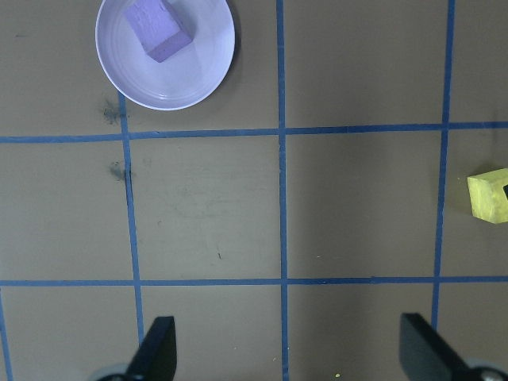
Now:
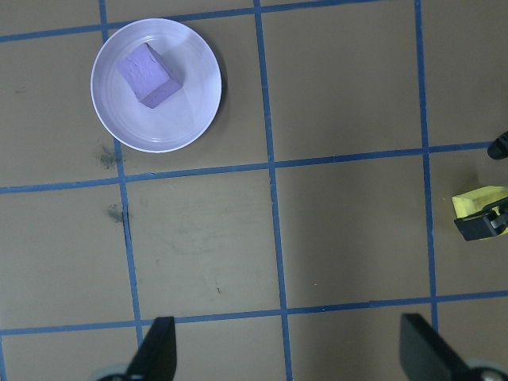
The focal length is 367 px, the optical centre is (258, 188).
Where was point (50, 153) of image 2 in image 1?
[51, 104]
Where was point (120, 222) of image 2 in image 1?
[122, 180]
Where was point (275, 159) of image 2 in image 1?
[286, 126]
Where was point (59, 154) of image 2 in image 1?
[60, 105]
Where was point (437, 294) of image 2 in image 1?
[441, 274]
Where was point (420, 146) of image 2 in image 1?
[440, 121]
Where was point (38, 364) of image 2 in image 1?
[36, 316]
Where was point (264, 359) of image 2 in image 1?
[261, 326]
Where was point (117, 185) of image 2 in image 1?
[121, 142]
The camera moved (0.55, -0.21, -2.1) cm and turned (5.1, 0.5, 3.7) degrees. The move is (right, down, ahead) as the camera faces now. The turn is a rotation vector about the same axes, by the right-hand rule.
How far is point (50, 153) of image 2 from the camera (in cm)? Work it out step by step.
Same point in image 1: (51, 104)
Lens distortion: small
Without the rotation = (51, 104) rotated by (-5.1, -0.5, -3.7) degrees = (46, 151)
Disparity in x = 46 - 50 = -4 px, too small to triangulate
Depth by eye ≈ 59.1 cm
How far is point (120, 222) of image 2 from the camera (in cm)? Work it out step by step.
Same point in image 1: (122, 180)
Lens distortion: small
Without the rotation = (122, 180) rotated by (-5.1, -0.5, -3.7) degrees = (119, 222)
Disparity in x = 119 - 120 = -1 px, too small to triangulate
Depth by eye ≈ 59.5 cm
